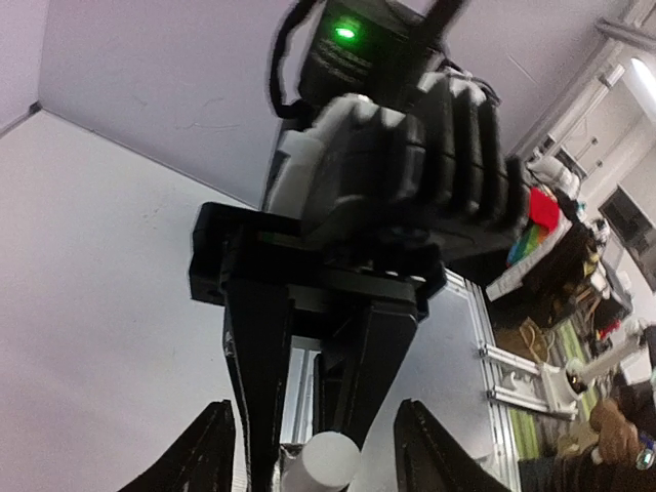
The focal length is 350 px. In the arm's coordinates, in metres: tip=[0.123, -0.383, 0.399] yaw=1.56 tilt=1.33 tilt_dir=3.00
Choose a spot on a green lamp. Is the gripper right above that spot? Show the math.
Green lamp: at (344, 32)
Going straight down, the gripper lands: below the picture
Offset right in the picture ≈ -0.028 m
Offset up in the picture ≈ 0.117 m
Picture right, in the arm's axes = (cos(yaw), sin(yaw)) = (cos(1.56), sin(1.56)) = (0.011, 1.000)
Picture up, in the arm's axes = (-sin(yaw), cos(yaw)) = (-1.000, 0.011)
Move = offset right · picture right + offset up · picture up = -0.028 · (0.011, 1.000) + 0.117 · (-1.000, 0.011) = (-0.117, -0.027) m
New position = tip + move = (0.123, -0.383) + (-0.117, -0.027) = (0.006, -0.410) m
Length of the move = √((-0.117)² + (-0.027)²) = 0.120 m
Lined up (within 0.02 m)? 0.120 ≥ 0.02, so no
